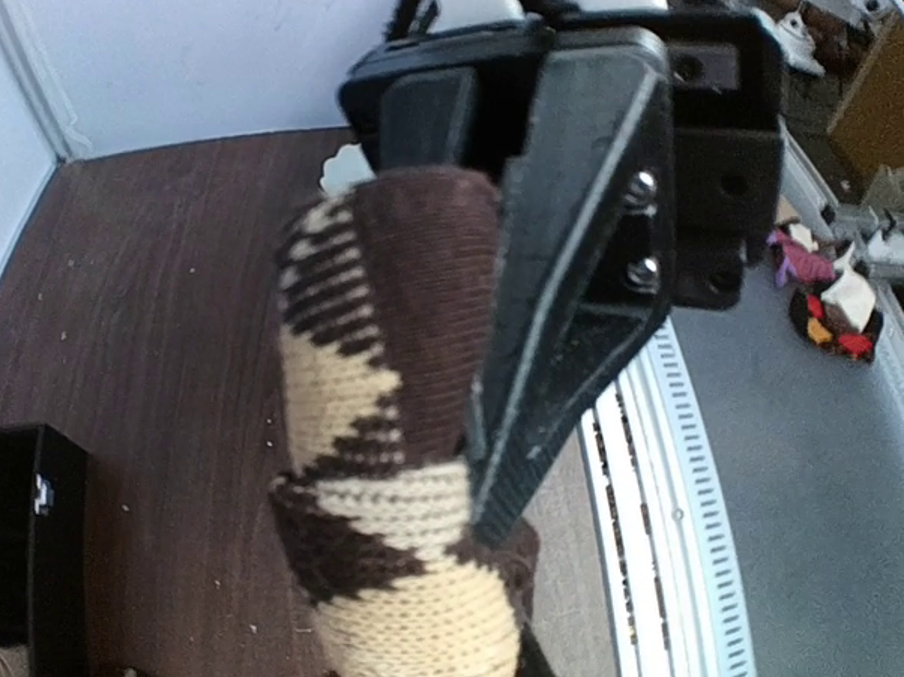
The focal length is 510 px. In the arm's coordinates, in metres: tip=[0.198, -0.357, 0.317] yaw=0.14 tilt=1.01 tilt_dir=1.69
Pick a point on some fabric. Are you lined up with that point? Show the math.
Fabric: pixel (388, 261)
Spot straight below the gripper: (442, 595)
Error right in the image ~ -0.007 m
Error up in the image ~ 0.028 m
Image right, in the arm's axes = (cos(yaw), sin(yaw)) = (cos(0.14), sin(0.14)) = (0.990, 0.140)
Image up, in the arm's axes = (-sin(yaw), cos(yaw)) = (-0.140, 0.990)
Move = error right * image right + error up * image up = -0.007 * (0.990, 0.140) + 0.028 * (-0.140, 0.990) = (-0.011, 0.027) m
Goal = tip + move = (0.198, -0.357) + (-0.011, 0.027) = (0.187, -0.330) m
Distance to move = sqrt((-0.011)**2 + 0.027**2) = 0.029 m
Lined up (within 0.02 m)? 0.029 >= 0.02, so no
